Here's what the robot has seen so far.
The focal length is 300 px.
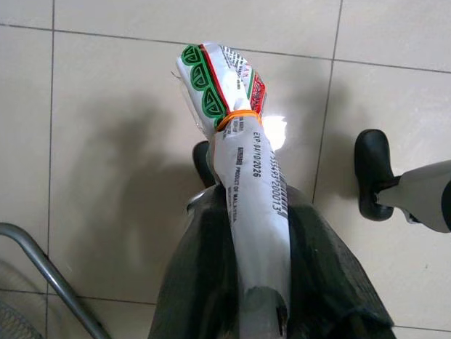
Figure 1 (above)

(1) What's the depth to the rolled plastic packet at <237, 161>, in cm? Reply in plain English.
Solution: From where the picture was taken, the rolled plastic packet at <237, 161> is about 7.9 centimeters away.
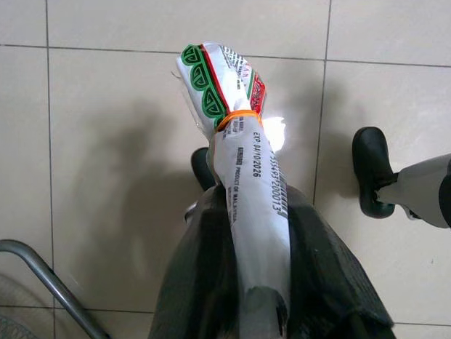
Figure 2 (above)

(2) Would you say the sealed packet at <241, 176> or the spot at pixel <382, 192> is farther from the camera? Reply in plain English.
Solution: Comparing the spot at pixel <382, 192> and the sealed packet at <241, 176>, the more distant object is the spot at pixel <382, 192>.
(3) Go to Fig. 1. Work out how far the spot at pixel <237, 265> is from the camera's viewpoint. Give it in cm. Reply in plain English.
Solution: The range from the camera to the spot at pixel <237, 265> is 6.2 centimeters.
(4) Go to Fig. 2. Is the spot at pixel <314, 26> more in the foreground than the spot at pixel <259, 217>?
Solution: no
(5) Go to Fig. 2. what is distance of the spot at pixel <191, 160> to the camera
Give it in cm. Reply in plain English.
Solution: Measured from the camera, the spot at pixel <191, 160> is 63.2 centimeters away.
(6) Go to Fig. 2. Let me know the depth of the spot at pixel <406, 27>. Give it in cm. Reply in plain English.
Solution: The camera is separated from the spot at pixel <406, 27> by 59.9 centimeters.
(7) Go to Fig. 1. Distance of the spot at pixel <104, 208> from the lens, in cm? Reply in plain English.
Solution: The depth of the spot at pixel <104, 208> is 63.4 centimeters.
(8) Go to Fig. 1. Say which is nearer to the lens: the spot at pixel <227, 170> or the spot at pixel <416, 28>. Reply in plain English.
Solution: Checking the spot at pixel <227, 170> against the spot at pixel <416, 28>, the one with less depth is the spot at pixel <227, 170>.
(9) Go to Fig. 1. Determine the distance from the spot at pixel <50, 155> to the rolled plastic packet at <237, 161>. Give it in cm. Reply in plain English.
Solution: The distance from the spot at pixel <50, 155> to the rolled plastic packet at <237, 161> is 65.8 centimeters.
